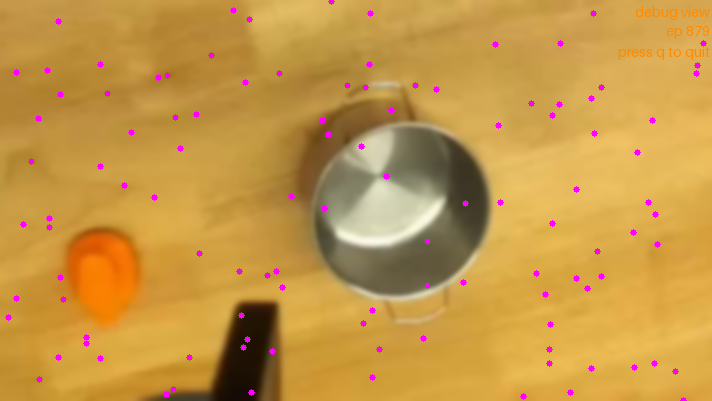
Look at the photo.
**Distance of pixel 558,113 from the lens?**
It's roughly 54.1 centimetres from the lens.

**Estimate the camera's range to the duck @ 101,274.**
I'd say 49.2 centimetres.

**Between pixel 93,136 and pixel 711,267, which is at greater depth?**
Pixel 711,267 lies farther out.

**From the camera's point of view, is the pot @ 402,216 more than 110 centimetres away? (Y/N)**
N

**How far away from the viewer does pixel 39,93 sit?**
Depth: 49.2 centimetres.

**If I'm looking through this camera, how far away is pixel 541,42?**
Around 52.6 centimetres.

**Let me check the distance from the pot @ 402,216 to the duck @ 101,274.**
It comes to 17.2 centimetres.

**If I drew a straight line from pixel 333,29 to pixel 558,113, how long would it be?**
It comes to 14.0 centimetres.

